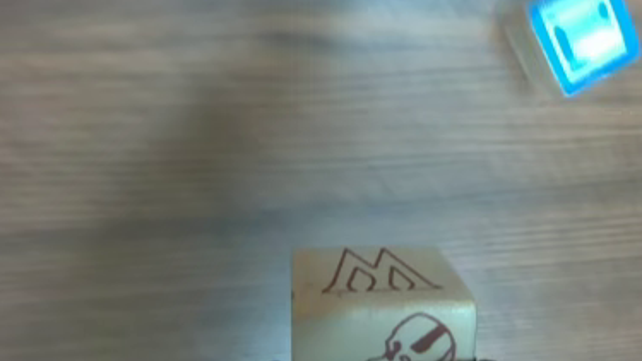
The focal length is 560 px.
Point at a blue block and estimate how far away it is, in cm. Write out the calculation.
Position in the image: (582, 26)
Edge pixels: (543, 52), (626, 10)
Size in pixels = sqrt((626 - 543)^2 + (52 - 10)^2) = 93 px
Physical size ≈ 3.0 cm
Distance = focal length * physical size / size in pixels = 560 * 3.0 / 93 = 18.1 cm
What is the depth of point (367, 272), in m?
0.104
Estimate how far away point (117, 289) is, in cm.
22.5
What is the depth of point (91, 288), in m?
0.223
